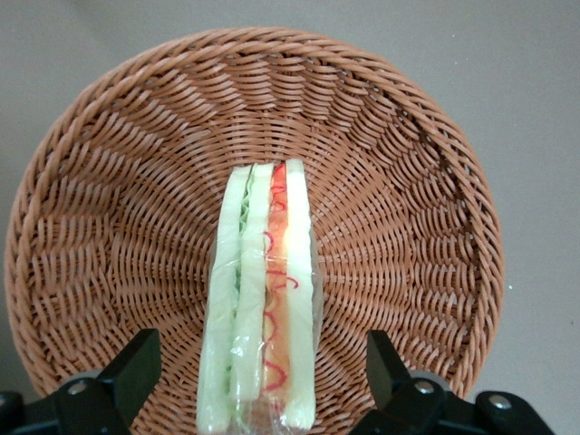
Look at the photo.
**Question:** Of the sandwich and point x=229, y=76, which sits deeper in the scene? (Use 'N/A' if it's out of view.)
**Answer:** Point x=229, y=76

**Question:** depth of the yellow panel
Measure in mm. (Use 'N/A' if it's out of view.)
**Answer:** N/A

